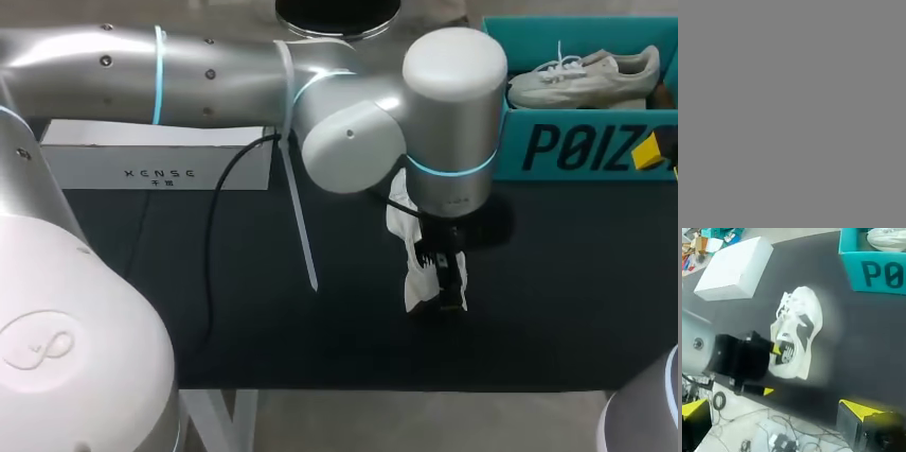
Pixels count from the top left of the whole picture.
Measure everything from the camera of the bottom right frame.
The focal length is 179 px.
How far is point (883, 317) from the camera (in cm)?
41.5
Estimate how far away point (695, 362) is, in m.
0.232
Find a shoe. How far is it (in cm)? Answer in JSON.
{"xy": [795, 332], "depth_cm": 45.9}
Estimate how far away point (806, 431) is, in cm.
103.5
